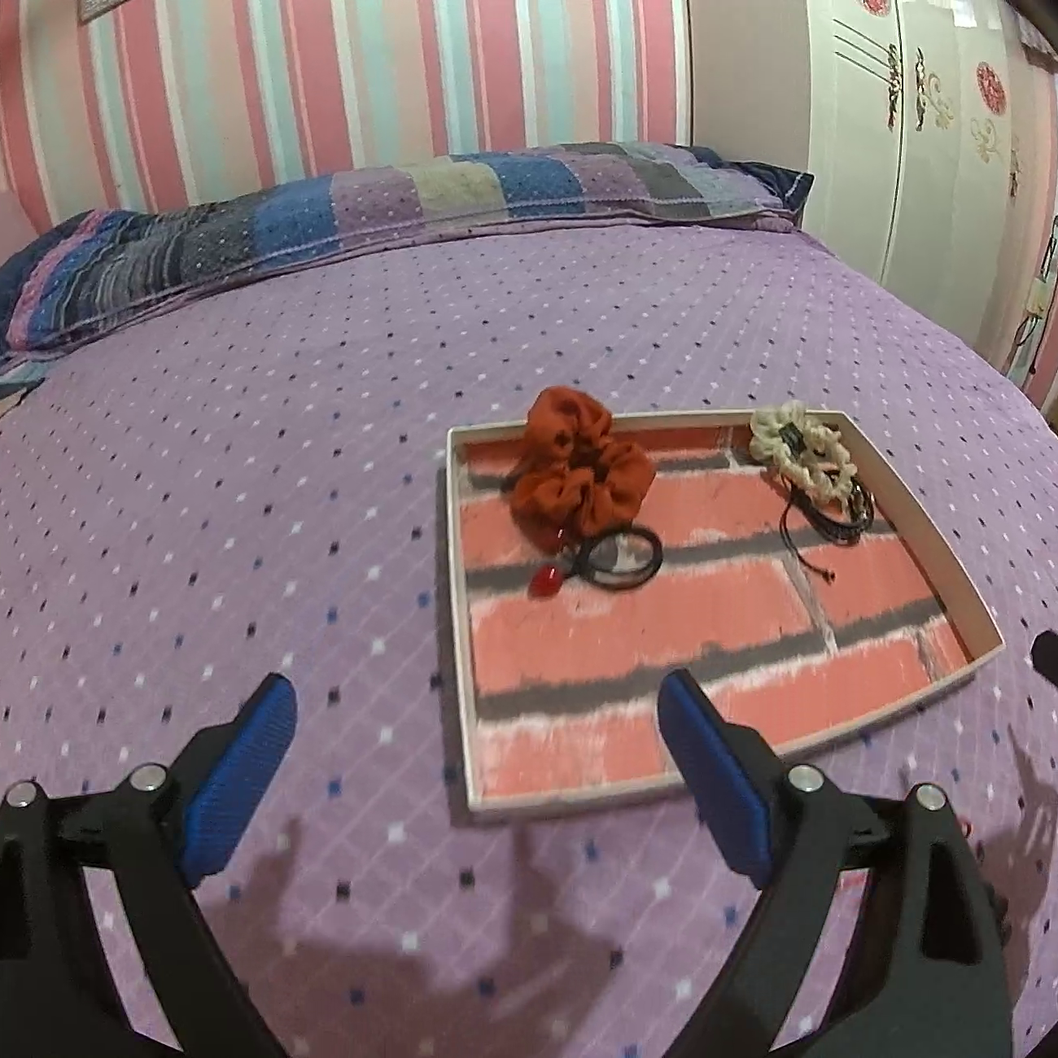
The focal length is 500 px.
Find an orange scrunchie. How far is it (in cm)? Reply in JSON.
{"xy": [583, 483], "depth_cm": 27.4}
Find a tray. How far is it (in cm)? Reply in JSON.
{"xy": [805, 659], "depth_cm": 22.5}
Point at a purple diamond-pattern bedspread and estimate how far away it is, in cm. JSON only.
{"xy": [208, 504], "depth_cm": 35.3}
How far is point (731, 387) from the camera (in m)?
0.412
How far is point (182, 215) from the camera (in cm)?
100.1
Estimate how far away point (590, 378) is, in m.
0.429
